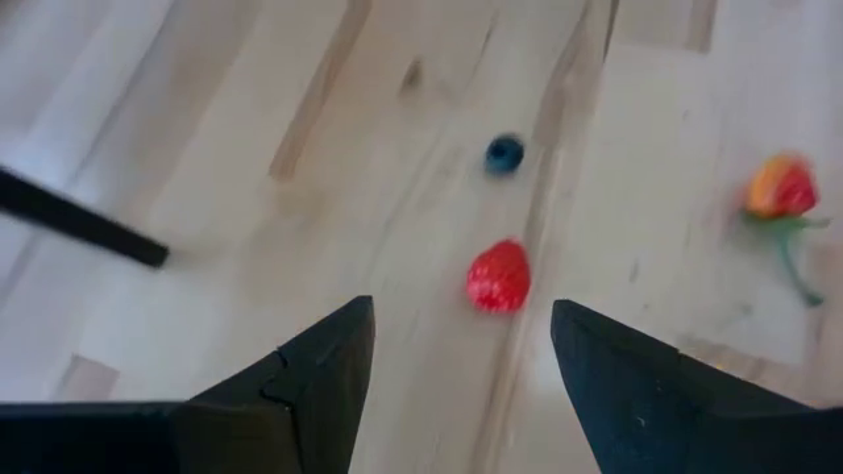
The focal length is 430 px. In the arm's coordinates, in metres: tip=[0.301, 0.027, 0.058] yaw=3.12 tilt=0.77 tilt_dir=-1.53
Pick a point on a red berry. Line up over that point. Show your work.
Red berry: at (499, 278)
Where the gripper would land: (461, 350)
Gap right in the picture ≈ 0.014 m
Gap up in the picture ≈ 0.021 m
Picture right, in the arm's axes = (cos(yaw), sin(yaw)) = (cos(3.12), sin(3.12)) = (-1.000, 0.022)
Picture up, in the arm's axes = (-sin(yaw), cos(yaw)) = (-0.022, -1.000)
Move = gap right · picture right + gap up · picture up = 0.014 · (-1.000, 0.022) + 0.021 · (-0.022, -1.000) = (-0.014, -0.021) m
Target = tip + move = (0.301, 0.027) + (-0.014, -0.021) = (0.287, 0.006) m
Distance to move = √((-0.014)² + (-0.021)²) = 0.025 m
Lined up before the move (within 0.02 m)? 0.025 ≥ 0.02, so no
